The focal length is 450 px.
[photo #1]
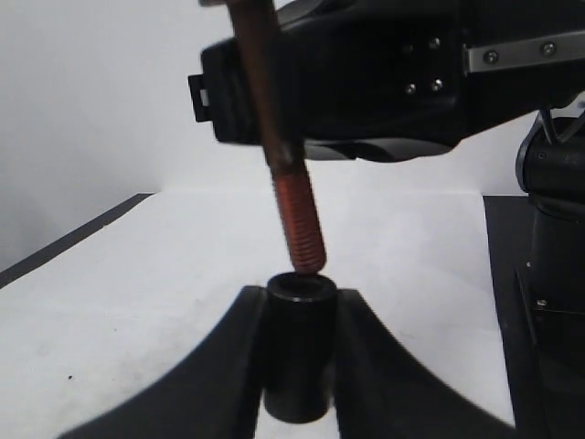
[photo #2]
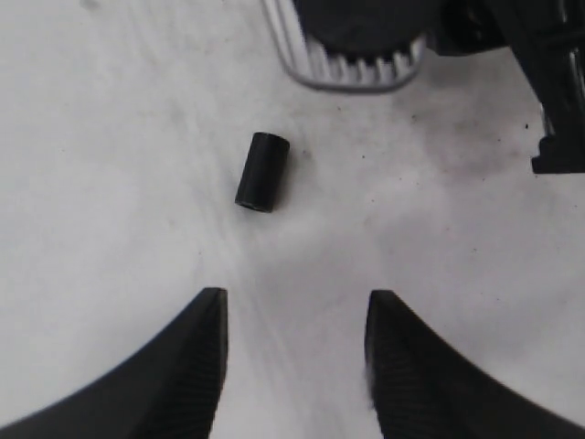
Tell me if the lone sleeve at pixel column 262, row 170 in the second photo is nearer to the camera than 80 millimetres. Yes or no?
No
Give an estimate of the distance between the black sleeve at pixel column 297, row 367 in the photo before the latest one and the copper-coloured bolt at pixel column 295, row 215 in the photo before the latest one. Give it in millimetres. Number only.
36
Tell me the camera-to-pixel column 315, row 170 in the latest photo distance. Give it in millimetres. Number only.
213
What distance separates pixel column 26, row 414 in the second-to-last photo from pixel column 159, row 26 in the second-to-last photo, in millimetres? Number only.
618
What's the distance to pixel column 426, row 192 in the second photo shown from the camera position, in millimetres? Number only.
214
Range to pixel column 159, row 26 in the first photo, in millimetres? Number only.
774
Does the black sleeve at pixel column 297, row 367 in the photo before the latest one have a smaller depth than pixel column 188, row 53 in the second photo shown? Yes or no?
Yes
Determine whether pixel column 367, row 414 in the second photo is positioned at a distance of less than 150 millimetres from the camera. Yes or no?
No
